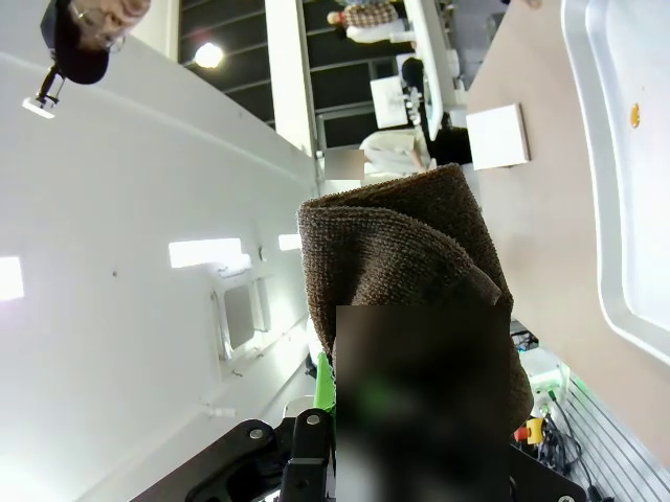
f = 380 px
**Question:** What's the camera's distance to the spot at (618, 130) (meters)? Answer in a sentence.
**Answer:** It's roughly 0.29 meters from the lens.

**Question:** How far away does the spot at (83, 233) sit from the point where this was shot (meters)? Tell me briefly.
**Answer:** Close to 1.74 meters.

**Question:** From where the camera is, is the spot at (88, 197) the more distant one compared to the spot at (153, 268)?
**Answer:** no

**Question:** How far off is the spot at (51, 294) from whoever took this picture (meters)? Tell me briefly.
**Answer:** Roughly 1.49 meters.

